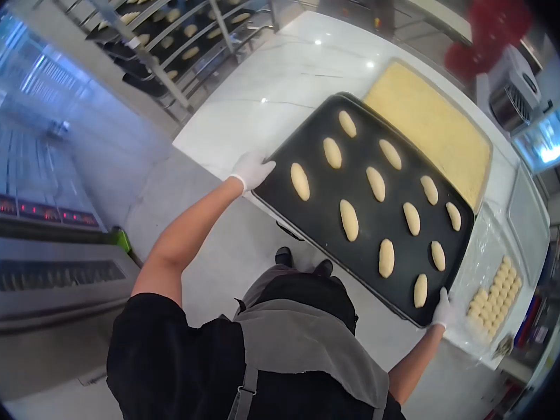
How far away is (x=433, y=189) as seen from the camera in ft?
1.623

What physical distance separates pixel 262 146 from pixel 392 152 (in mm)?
413

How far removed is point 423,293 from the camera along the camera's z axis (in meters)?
0.420

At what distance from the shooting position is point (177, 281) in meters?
0.328

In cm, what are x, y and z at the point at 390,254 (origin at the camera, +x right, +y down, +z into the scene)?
(26.2, 10.7, 45.3)

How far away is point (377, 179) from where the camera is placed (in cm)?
50.4

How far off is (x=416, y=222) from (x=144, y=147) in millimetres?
1738

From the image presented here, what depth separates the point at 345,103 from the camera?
55.1 cm

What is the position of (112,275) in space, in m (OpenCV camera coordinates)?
(-1.178, 0.482, 1.127)

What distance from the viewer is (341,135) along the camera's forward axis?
53.6 cm

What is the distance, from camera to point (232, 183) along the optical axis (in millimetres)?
441

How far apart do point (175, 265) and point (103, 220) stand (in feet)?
5.213

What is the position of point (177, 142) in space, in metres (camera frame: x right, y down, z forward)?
(-0.385, -0.255, 0.715)

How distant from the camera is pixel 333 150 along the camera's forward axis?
1.710 feet

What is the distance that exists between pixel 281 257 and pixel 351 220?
976 millimetres

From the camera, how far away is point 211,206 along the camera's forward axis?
409 millimetres
